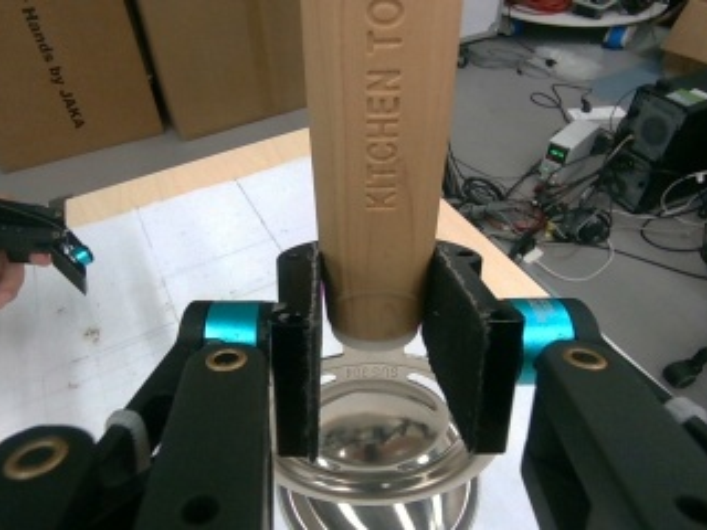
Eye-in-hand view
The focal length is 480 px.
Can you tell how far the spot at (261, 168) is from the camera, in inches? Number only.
26.1
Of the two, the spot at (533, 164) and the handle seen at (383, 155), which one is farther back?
spot at (533, 164)
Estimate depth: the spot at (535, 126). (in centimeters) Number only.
196.8
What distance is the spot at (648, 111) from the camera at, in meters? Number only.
1.409
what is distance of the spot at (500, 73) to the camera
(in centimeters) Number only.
229.5
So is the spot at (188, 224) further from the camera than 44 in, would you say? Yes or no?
no
